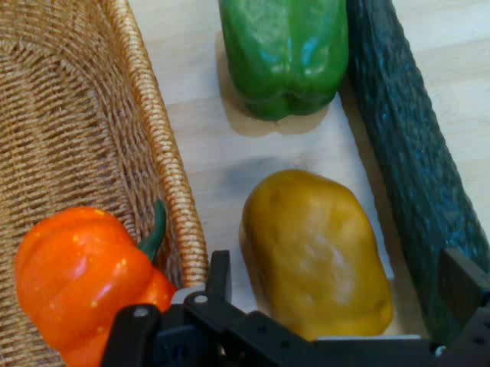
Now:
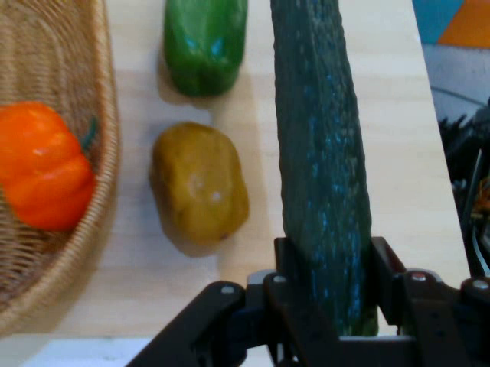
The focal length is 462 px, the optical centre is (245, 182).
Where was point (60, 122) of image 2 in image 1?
[120, 235]
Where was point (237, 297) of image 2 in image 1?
on the gripper
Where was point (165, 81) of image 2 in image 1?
[235, 106]
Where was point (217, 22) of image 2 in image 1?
[300, 15]
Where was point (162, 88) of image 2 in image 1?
[233, 116]
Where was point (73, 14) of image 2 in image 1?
[97, 42]
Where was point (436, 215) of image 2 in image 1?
out of view
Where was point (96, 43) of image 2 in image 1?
[140, 98]
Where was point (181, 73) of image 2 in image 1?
[260, 98]
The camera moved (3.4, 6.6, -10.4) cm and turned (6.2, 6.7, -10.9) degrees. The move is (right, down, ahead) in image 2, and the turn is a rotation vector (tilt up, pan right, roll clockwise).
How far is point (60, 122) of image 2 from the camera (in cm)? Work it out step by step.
Same point in image 1: (120, 235)
Lens distortion: small
Without the rotation = (120, 235) rotated by (-6.2, -6.7, 10.9) degrees = (44, 258)
Shift in y = 258 - 122 = 136 px
Pixels from centre = 258 - 182 = 76 px
Depth = (focal length * move down - pixels from centre * move ahead) / shift = (462 * 6.6 - 76 * (-10.4)) / 136 = (3049.2 - (-790.4)) / 136 = 3839.6 / 136 = 28.2 cm
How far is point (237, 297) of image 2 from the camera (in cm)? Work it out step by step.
Same point in image 1: it moves with the camera, so can't triangulate
Estimated depth ≈ 12.9 cm
